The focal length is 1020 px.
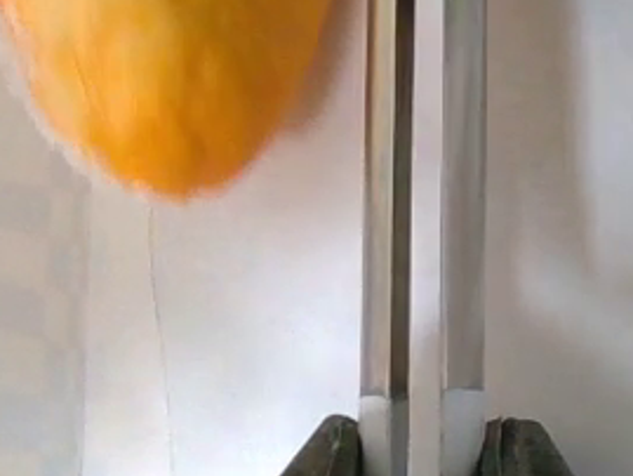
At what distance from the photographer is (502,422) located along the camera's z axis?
0.439 ft

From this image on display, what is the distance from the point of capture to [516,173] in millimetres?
174

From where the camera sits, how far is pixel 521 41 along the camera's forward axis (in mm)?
174

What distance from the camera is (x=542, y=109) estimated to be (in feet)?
0.567
